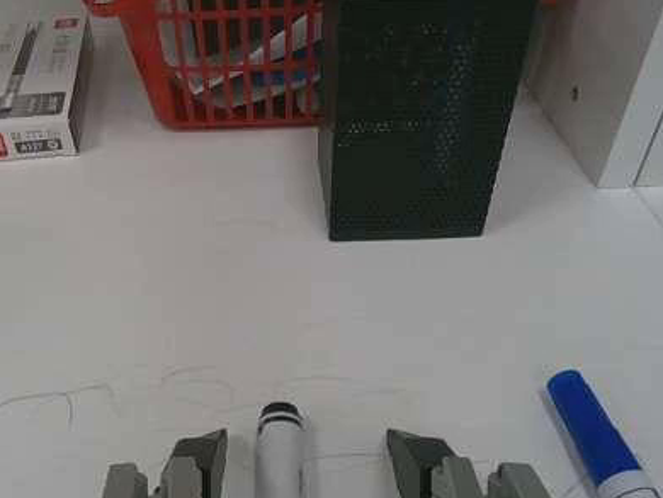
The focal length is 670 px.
1. Could you work out the distance between the pen holder at (424, 82) and the surface at (274, 56), in cm? Number only.
11.6
2. Which object has the greater depth, the pen holder at (424, 82) or the surface at (254, 116)?
surface at (254, 116)
3. What's the z-distance of the surface at (334, 330) from the camera, in cm? Number only.
26.9
4. Judge whether the surface at (187, 296) lies more than 10 centimetres away from the camera. True or false?
true
5. Which is further into the scene, the surface at (226, 41) or the surface at (427, 48)?
surface at (226, 41)
